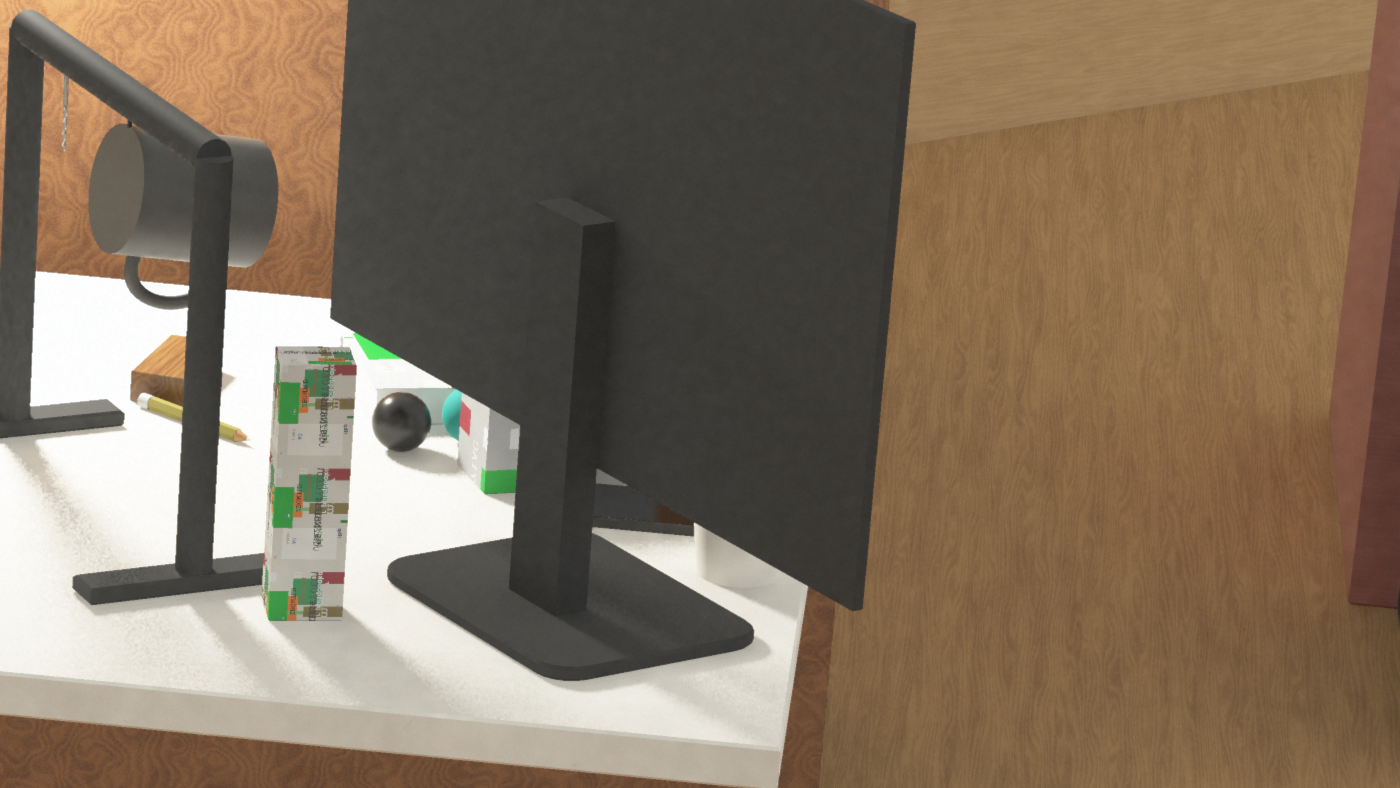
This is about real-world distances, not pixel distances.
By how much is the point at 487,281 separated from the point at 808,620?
2.734 ft

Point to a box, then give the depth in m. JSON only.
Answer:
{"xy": [309, 483], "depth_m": 3.708}

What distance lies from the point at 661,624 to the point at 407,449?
1.200 ft

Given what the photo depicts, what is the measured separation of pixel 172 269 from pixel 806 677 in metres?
0.604

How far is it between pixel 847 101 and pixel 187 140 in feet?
1.584

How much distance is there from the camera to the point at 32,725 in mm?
4653

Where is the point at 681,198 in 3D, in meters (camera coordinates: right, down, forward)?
(-0.012, -0.124, 3.619)

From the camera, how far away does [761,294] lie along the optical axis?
3562 millimetres

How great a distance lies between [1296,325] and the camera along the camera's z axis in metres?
7.223

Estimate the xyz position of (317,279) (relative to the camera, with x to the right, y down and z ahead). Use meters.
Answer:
(-0.302, -0.091, 4.512)

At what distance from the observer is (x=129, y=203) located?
379.6cm

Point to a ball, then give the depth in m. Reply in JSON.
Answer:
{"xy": [401, 421], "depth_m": 4.038}

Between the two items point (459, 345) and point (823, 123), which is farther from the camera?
point (459, 345)

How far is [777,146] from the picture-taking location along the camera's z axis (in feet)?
11.573

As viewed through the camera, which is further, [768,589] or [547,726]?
[768,589]

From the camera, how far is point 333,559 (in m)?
3.729

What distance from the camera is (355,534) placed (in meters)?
3.899

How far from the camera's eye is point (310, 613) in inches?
147.18

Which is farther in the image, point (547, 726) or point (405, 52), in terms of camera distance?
point (405, 52)
